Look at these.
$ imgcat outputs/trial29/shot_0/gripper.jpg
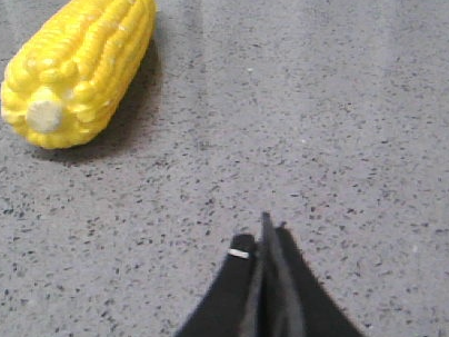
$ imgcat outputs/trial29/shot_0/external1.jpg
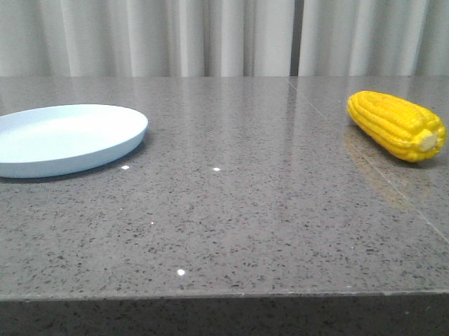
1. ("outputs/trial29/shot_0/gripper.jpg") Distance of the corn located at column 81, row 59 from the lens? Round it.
Roughly 23 cm from the viewpoint.
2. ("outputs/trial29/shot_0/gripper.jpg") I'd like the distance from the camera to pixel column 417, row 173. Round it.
23 cm.
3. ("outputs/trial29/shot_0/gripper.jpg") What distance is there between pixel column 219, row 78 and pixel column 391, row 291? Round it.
About 17 cm.
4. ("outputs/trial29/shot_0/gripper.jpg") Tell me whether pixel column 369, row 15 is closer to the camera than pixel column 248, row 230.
no
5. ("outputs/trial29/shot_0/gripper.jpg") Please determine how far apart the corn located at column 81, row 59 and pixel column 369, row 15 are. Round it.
roughly 23 cm
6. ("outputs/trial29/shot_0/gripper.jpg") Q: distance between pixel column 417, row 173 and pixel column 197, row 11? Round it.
That's roughly 23 cm.
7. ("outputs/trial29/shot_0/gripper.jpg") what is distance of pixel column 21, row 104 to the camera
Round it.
I'd say 23 cm.
